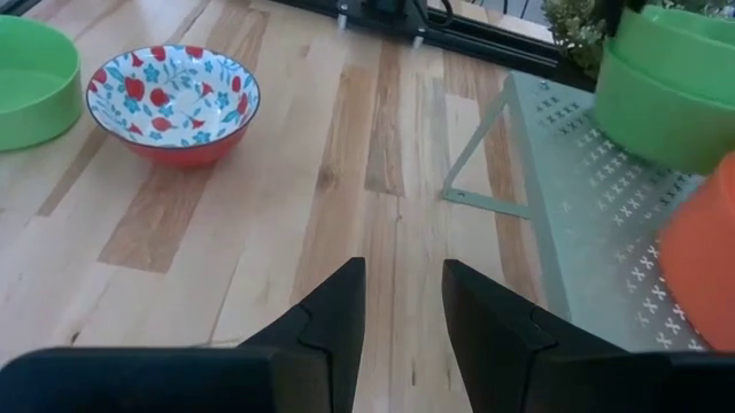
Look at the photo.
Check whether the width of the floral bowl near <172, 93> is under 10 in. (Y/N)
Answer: Y
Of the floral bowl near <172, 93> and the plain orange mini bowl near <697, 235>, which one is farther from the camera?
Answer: the floral bowl
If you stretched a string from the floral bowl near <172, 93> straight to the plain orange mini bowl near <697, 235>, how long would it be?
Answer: 37.3 cm
